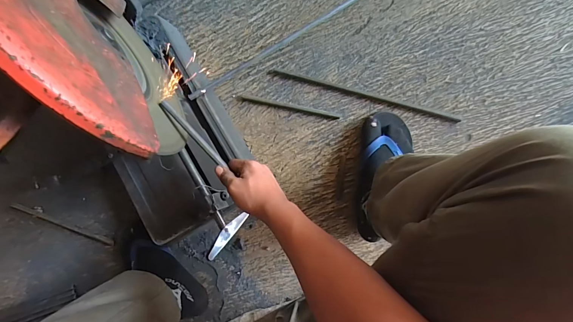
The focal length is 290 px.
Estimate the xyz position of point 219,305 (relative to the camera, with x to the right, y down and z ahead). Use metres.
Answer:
(-0.149, 0.322, 0.648)

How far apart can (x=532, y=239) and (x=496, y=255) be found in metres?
0.022

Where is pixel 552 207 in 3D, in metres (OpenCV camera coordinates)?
(0.145, 0.025, 0.159)

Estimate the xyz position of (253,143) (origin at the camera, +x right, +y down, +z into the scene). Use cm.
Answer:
(-7.4, -3.9, 65.6)

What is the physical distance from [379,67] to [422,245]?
48.7 centimetres

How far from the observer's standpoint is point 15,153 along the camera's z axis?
2.329 feet

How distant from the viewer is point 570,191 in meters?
0.154

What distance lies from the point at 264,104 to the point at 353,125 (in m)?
0.202

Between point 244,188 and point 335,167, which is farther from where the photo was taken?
point 335,167

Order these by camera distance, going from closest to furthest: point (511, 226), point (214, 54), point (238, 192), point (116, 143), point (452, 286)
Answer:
point (511, 226)
point (452, 286)
point (116, 143)
point (238, 192)
point (214, 54)

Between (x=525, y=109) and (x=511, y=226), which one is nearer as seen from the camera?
(x=511, y=226)

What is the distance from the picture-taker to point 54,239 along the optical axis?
0.689 metres

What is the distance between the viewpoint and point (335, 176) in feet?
2.066

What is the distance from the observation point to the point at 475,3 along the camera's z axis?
60.5 cm

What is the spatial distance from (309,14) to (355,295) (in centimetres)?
59.9

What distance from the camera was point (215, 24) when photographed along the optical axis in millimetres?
679

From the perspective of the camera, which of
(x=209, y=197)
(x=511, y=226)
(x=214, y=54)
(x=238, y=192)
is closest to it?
(x=511, y=226)

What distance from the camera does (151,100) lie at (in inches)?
17.32

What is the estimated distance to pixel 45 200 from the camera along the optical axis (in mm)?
697

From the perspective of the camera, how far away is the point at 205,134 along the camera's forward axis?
601 millimetres

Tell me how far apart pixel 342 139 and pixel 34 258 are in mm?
780

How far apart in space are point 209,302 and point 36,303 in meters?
0.411

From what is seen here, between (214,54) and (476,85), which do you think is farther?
(214,54)
